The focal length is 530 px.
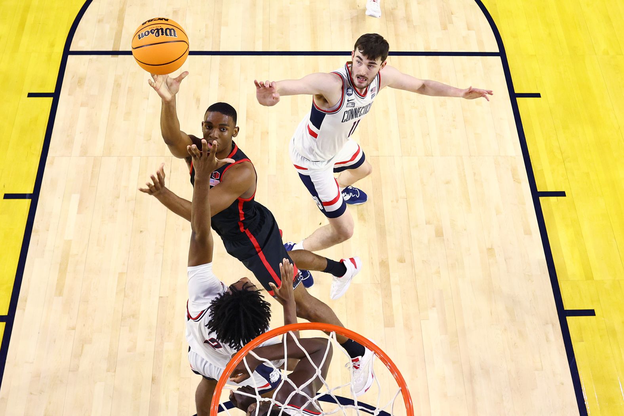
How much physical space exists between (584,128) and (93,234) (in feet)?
15.3

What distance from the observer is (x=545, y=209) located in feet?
15.4

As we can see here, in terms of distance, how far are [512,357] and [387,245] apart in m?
1.29

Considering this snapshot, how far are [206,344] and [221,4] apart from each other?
4347 millimetres

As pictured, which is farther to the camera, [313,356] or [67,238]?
[67,238]

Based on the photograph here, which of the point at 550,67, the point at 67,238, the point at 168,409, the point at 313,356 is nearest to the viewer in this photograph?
the point at 313,356

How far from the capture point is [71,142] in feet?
16.1

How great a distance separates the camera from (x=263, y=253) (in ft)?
11.4

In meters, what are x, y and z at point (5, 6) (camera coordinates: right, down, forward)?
(-3.39, -2.23, 5.84)

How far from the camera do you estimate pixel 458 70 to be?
18.0ft

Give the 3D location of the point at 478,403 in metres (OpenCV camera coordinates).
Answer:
(1.19, 1.41, 3.79)

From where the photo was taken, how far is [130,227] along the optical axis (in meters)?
4.46

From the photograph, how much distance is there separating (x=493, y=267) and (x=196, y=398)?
8.48 ft

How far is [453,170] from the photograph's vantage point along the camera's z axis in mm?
4875

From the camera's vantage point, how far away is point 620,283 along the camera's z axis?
4.35 meters

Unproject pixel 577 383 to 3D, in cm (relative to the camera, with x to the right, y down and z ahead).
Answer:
(196, 129, 389)

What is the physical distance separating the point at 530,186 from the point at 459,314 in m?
1.49

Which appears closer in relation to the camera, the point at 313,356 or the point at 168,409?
the point at 313,356

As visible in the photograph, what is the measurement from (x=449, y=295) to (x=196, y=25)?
12.8 feet

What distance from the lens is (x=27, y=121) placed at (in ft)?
16.4

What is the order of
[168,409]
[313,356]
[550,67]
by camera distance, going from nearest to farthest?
[313,356] < [168,409] < [550,67]

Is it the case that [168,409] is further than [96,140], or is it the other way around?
[96,140]

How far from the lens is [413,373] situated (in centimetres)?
388
